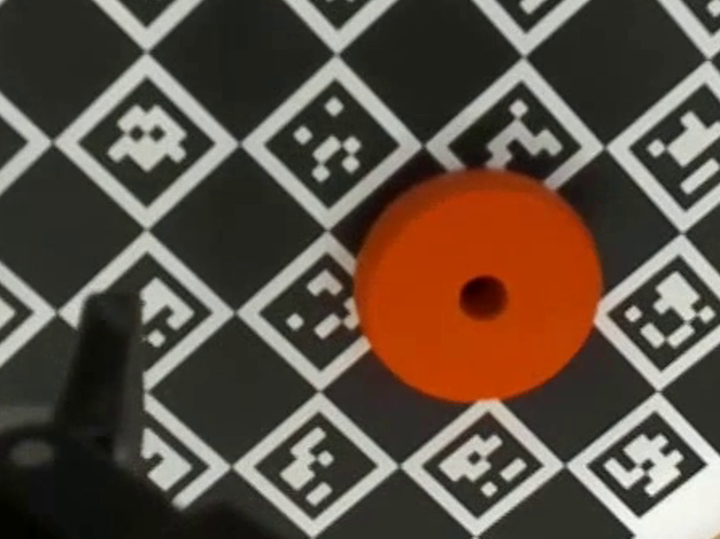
Moving the pierced orange disc horizontally to reach the ArUco checkerboard at <235, 195>: right or left?
=> left
Does the pierced orange disc come in wider than 1 cm? Yes or no?
=> yes
